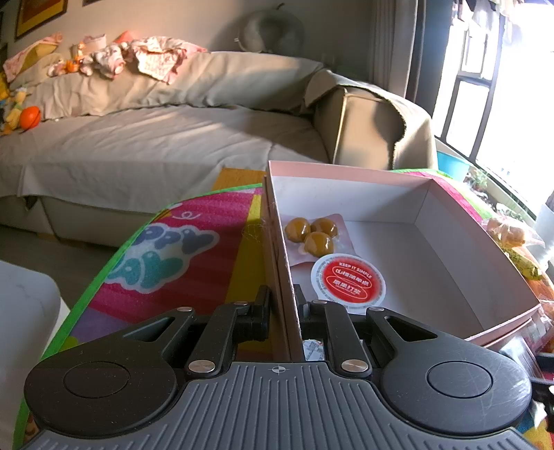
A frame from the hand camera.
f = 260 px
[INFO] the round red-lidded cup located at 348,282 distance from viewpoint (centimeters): 19.6
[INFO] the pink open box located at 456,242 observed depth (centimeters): 22.0
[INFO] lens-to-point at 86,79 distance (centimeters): 93.9
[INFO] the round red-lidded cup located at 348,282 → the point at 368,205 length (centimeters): 11.4
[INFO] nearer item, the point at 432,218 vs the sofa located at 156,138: point at 432,218
